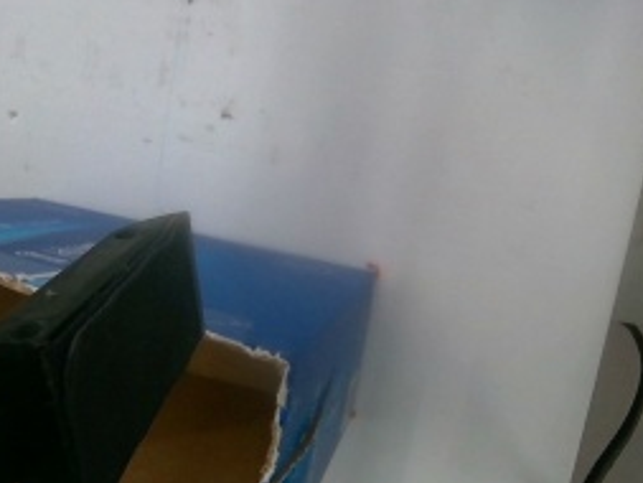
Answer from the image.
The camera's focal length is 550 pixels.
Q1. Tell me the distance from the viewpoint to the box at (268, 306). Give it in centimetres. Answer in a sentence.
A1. The camera sees the box at (268, 306) at a depth of 24.4 cm.

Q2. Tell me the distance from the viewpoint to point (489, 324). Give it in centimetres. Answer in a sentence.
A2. The camera sees point (489, 324) at a depth of 33.2 cm.

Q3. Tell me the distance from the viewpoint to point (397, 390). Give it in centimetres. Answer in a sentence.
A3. The camera sees point (397, 390) at a depth of 35.2 cm.

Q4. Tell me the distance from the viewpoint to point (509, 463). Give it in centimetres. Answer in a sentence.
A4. The camera sees point (509, 463) at a depth of 34.0 cm.

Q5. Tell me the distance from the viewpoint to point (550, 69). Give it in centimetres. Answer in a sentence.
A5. The camera sees point (550, 69) at a depth of 30.4 cm.

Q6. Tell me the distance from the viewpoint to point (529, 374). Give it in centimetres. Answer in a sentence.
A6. The camera sees point (529, 374) at a depth of 33.0 cm.

